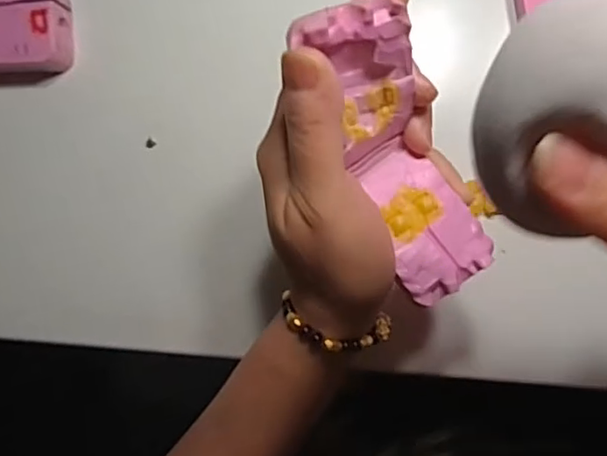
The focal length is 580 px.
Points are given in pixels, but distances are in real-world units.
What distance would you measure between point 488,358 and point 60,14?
0.308 metres

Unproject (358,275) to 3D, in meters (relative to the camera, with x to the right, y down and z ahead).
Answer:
(0.023, 0.019, 0.232)

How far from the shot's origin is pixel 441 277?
0.250 metres

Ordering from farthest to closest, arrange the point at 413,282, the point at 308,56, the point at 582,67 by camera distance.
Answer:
the point at 413,282 → the point at 308,56 → the point at 582,67

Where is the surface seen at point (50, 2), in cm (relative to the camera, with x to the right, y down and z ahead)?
(-13.6, -12.2, 34.8)

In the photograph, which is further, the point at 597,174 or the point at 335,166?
the point at 335,166

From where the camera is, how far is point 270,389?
26.4 centimetres

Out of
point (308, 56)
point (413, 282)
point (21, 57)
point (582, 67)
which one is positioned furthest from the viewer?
point (21, 57)

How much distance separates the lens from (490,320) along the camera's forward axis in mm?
317

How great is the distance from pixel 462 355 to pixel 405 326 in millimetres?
37

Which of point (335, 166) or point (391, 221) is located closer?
point (335, 166)

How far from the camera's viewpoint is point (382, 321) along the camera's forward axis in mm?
279

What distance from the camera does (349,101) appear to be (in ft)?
0.780

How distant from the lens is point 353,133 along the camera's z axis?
24.3 cm

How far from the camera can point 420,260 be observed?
0.250m

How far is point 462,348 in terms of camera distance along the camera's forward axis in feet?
1.051

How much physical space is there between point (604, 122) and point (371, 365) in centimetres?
22.7

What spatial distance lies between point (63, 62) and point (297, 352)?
0.725 feet

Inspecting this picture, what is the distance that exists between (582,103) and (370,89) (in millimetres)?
126

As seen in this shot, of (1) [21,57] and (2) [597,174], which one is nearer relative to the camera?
(2) [597,174]

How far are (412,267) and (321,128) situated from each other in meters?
0.075

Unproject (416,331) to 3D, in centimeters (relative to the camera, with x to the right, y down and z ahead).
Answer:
(6.5, 5.9, 32.5)

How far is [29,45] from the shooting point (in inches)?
13.57
